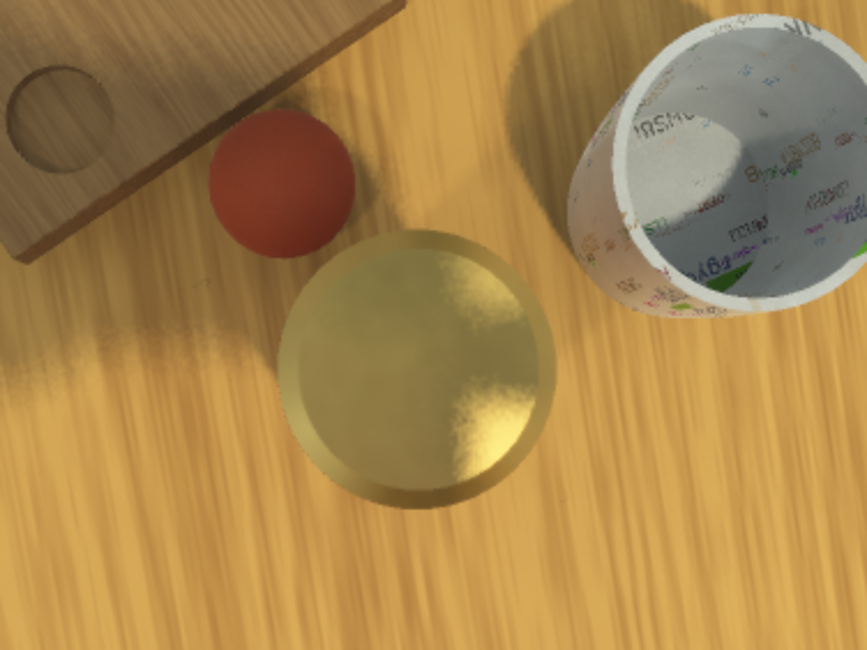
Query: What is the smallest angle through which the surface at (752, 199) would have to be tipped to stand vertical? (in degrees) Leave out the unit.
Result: 90
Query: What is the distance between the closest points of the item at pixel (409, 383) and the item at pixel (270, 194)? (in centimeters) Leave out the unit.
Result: 1.4
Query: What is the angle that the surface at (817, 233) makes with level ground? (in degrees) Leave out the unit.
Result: 88
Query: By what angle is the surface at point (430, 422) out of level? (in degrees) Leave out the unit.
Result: 0
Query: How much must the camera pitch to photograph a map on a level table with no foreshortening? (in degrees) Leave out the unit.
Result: 5
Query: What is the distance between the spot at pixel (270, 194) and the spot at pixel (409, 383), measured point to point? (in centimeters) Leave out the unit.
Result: 11.1
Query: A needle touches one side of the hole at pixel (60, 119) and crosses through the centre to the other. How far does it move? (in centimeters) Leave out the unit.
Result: 2.9
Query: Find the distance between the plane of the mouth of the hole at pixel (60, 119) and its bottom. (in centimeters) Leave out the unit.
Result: 0.6
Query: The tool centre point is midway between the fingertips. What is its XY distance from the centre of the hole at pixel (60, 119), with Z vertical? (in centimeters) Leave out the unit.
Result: 13.5
